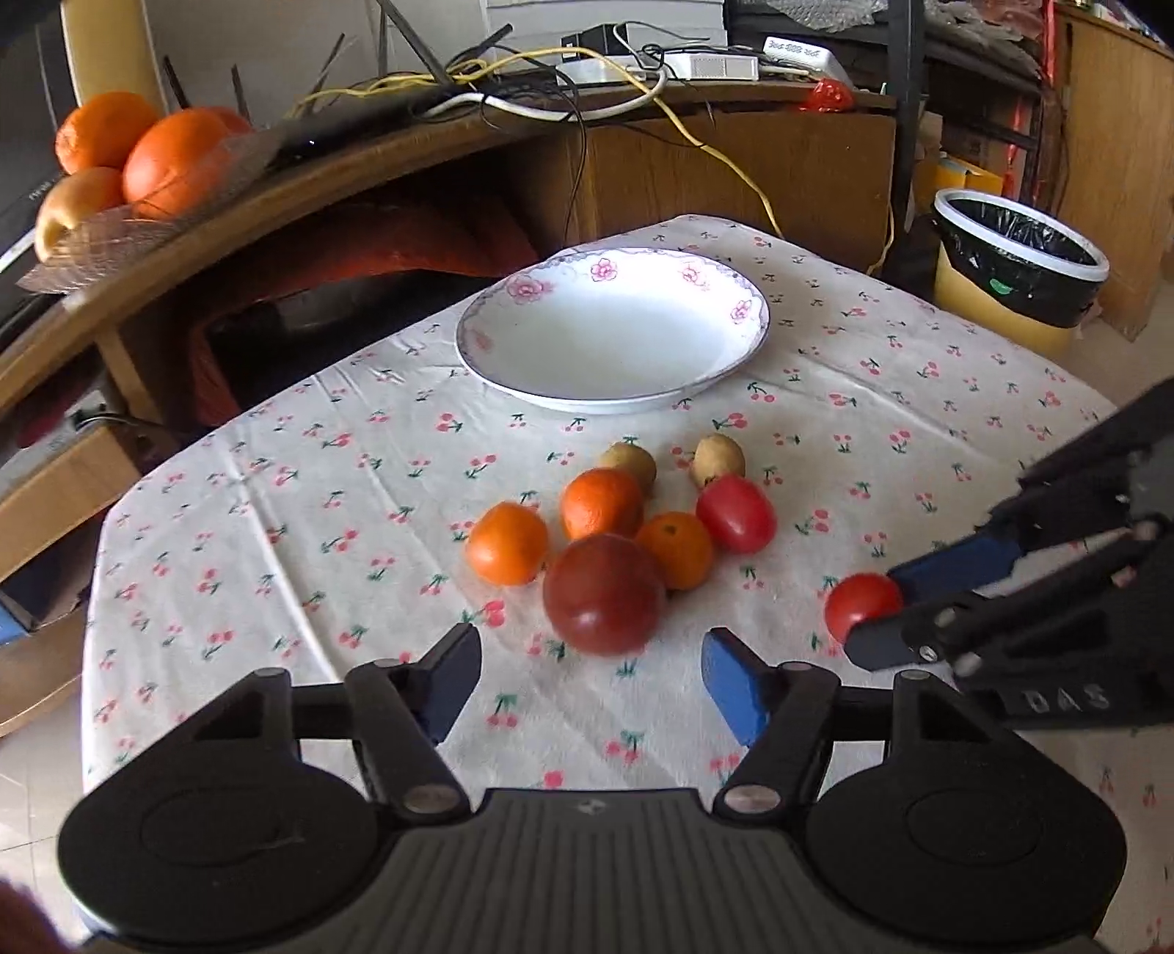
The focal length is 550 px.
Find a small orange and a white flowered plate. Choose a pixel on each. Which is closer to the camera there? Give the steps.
Small orange: at (605, 498), depth ≈ 20.4 cm
White flowered plate: at (617, 329), depth ≈ 32.8 cm
Comparison: 20.4 < 32.8
Closer to the camera: small orange
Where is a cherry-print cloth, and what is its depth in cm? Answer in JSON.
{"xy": [303, 541], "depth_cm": 23.6}
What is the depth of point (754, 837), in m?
0.052
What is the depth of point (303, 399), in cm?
31.2
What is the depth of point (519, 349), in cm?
31.7
